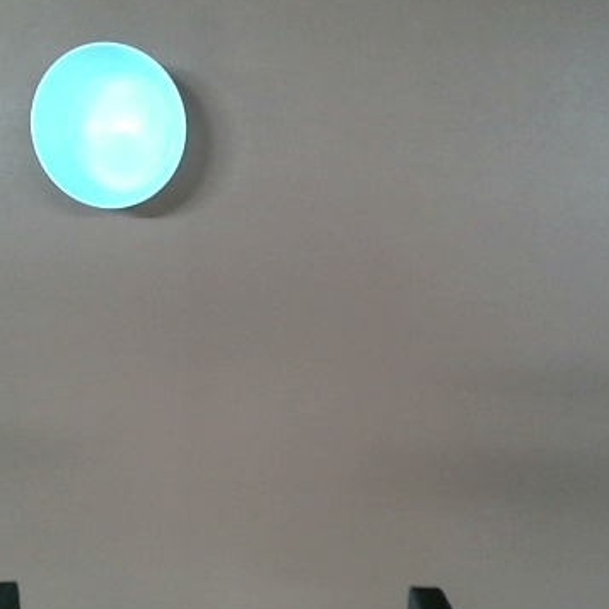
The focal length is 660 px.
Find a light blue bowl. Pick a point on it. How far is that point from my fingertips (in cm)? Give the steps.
Where the fingertips would meet: at (220, 601), depth: about 16.4 cm
Light blue bowl: at (110, 123), depth: about 53.4 cm
Forward = object depth - fingertip depth = 53.4 - 16.4 = 37.0 cm
Right of the fingertips: about -11.4 cm
Down from the fingertips: about -25.2 cm
Total distance = sqrt(forward^2 + right^2 + down^2) = sqrt(37.0^2 + (-11.4)^2 + (-25.2)^2) = 46.2 cm
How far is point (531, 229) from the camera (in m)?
0.54
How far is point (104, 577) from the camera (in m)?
0.63
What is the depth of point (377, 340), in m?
0.56
